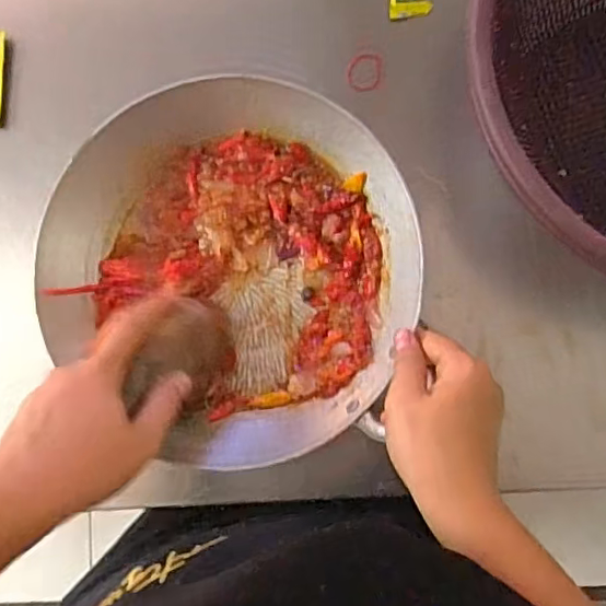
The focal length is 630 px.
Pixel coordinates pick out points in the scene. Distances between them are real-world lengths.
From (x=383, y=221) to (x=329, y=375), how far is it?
0.12 metres

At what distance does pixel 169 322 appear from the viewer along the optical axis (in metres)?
0.43

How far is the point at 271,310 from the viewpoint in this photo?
19.80 inches

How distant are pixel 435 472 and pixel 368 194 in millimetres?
216

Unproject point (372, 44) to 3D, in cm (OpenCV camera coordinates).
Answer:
(7.3, -27.3, 65.5)

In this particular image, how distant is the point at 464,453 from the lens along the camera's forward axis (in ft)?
1.16

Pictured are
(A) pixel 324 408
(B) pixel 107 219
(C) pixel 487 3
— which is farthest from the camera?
(B) pixel 107 219

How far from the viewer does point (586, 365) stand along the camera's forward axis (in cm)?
47.4

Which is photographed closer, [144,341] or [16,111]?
[144,341]

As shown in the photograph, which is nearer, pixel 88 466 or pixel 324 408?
pixel 88 466

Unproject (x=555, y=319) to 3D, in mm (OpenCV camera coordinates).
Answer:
(195, 13, 479)

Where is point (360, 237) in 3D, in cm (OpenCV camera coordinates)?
(4.4, -5.0, 48.0)

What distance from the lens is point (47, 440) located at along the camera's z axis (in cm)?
35.4

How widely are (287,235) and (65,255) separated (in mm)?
172

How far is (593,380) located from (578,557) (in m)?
1.03

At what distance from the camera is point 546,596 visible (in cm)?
33.0

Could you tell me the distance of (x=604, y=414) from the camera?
0.47 m

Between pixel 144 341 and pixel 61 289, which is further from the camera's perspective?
pixel 61 289

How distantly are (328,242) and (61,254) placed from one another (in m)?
0.20

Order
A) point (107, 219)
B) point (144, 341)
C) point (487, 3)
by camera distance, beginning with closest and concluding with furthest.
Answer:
point (487, 3)
point (144, 341)
point (107, 219)

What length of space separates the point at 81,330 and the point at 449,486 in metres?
0.30

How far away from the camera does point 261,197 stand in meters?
0.49

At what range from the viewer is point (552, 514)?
1338 mm
